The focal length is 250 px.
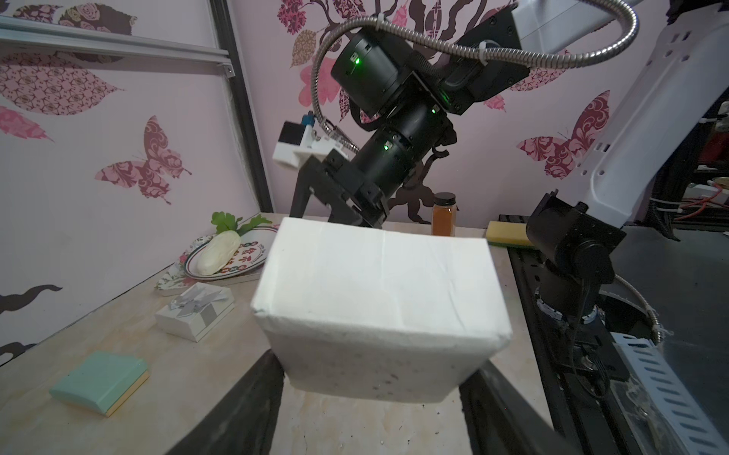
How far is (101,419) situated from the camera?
0.287m

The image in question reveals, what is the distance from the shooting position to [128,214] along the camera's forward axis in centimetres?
52.1

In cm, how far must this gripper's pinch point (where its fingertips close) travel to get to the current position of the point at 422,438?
22.6

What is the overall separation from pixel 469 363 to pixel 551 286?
1.165ft

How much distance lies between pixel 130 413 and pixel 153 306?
0.204 metres

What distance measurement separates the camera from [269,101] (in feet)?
2.494

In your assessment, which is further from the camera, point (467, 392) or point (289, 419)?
point (289, 419)

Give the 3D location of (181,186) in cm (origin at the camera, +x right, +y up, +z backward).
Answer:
(-45.2, 7.0, -61.9)

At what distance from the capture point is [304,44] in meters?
0.666

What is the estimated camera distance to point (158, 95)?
0.566 metres

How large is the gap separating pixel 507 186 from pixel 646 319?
0.365 meters

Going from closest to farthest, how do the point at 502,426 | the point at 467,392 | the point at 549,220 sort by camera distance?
the point at 502,426, the point at 467,392, the point at 549,220

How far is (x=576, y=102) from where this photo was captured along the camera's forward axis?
55.4cm

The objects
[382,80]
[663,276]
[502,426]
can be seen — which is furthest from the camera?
[663,276]

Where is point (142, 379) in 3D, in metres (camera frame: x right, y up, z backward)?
(-0.283, -0.192, -0.321)

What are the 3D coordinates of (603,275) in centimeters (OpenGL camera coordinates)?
(27.1, -6.4, -29.3)

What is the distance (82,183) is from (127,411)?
390 millimetres

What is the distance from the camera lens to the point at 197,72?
0.641 meters

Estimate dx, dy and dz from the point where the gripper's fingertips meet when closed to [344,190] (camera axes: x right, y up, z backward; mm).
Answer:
(-20, 72, -125)

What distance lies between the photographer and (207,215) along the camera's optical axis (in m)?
0.686

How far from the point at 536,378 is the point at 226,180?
0.799 meters

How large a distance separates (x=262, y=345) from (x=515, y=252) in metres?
0.486

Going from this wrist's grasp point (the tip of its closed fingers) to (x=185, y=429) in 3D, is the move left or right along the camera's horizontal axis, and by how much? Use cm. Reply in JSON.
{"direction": "left", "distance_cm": 19.5}

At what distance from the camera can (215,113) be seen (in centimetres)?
69.6

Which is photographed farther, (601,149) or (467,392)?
(601,149)

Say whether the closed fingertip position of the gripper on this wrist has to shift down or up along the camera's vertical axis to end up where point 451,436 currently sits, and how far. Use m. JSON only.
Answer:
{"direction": "down", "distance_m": 0.152}

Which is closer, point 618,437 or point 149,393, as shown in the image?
point 618,437
